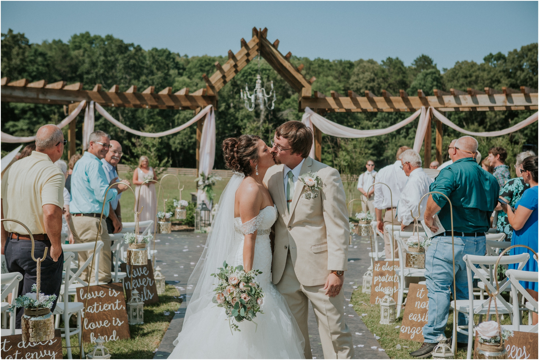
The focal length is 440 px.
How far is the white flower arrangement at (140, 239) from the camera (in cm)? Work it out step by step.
Edge pixels: (123, 238), (152, 238)
True span ≈ 26.9 cm
Span in the image = 152 − 123 = 29 px
Depth = focal length × true span / span in the image = 440 × 26.9 / 29 = 408.1 cm
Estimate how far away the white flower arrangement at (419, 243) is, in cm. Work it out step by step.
Edge pixels: (407, 240), (430, 243)
True span ≈ 20.8 cm
Span in the image = √((430 − 407)² + (243 − 240)²) = 23 px
Depth = focal length × true span / span in the image = 440 × 20.8 / 23 = 397.9 cm
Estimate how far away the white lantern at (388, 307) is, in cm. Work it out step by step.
Edge pixels: (388, 289), (388, 324)
True span ≈ 38.9 cm
Span in the image = 324 − 289 = 35 px
Depth = focal length × true span / span in the image = 440 × 38.9 / 35 = 489.0 cm
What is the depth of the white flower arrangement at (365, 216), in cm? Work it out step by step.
Edge pixels: (356, 218), (372, 215)
True span ≈ 21.8 cm
Span in the image = √((372 − 356)² + (218 − 215)²) = 16 px
Depth = focal length × true span / span in the image = 440 × 21.8 / 16 = 599.5 cm
